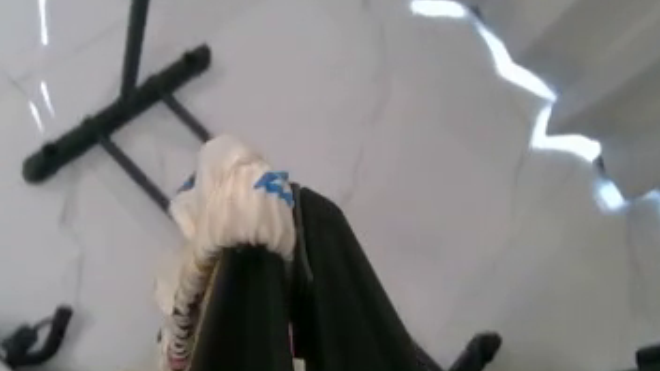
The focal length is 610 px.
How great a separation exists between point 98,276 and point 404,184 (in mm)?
594

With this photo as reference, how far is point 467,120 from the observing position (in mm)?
1323

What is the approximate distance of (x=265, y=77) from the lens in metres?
1.174

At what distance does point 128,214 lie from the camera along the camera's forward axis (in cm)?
94.5

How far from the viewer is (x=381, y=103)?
1.256 m

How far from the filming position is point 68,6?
1.070 m

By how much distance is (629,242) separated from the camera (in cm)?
134.8

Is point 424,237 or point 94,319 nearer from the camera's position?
point 94,319

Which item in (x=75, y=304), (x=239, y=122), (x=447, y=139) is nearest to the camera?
(x=75, y=304)

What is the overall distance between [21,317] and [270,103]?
585 millimetres

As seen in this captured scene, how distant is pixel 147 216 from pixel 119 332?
19.5 centimetres

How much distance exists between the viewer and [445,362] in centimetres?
106.1

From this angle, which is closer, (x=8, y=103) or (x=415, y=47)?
(x=8, y=103)

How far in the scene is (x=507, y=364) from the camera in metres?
1.112

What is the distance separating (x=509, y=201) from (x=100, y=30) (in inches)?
33.58

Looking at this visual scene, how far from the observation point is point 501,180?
1290 millimetres

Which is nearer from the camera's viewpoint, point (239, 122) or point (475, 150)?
point (239, 122)

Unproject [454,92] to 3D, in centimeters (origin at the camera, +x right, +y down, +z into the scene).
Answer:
(25.4, -19.2, 134.3)

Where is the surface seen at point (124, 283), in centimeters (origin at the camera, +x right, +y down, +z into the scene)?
(-31.5, 15.1, 89.6)

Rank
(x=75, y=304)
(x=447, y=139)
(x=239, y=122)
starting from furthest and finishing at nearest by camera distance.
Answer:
(x=447, y=139) > (x=239, y=122) > (x=75, y=304)

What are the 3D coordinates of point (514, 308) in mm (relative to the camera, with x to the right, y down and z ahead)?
(335, 228, 1170)

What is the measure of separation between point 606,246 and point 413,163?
0.440 meters

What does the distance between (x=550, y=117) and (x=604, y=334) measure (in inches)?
18.39
